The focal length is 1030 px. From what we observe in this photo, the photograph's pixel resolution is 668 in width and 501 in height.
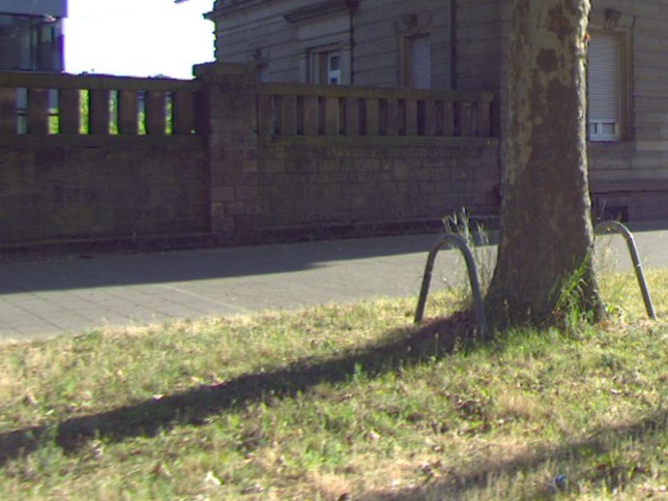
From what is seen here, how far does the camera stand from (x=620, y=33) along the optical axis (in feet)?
64.0

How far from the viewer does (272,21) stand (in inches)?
1012

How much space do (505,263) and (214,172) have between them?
8383 millimetres

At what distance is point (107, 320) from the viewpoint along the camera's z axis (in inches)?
366

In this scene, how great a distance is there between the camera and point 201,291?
10.8m

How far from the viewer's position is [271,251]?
14709 millimetres

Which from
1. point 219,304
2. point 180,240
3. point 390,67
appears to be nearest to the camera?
point 219,304

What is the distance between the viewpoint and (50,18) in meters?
44.8

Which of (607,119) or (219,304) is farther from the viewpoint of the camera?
(607,119)

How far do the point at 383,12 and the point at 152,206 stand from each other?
803 centimetres

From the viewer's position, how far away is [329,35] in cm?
2305

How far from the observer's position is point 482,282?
25.0 feet

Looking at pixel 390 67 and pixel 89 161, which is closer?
pixel 89 161

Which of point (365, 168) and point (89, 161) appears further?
point (365, 168)

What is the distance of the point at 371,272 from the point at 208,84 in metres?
4.64

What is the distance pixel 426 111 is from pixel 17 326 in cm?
953

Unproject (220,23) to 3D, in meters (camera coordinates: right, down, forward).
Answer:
(-3.01, -5.91, 28.46)

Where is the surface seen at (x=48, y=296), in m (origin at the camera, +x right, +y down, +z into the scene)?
(-2.64, 0.39, 10.66)

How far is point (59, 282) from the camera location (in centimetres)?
1186

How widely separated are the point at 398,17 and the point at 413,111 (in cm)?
414

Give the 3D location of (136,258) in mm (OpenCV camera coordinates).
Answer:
(-2469, 59, 14162)

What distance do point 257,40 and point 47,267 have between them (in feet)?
47.2

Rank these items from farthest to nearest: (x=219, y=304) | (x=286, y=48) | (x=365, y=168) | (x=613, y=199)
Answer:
(x=286, y=48)
(x=613, y=199)
(x=365, y=168)
(x=219, y=304)
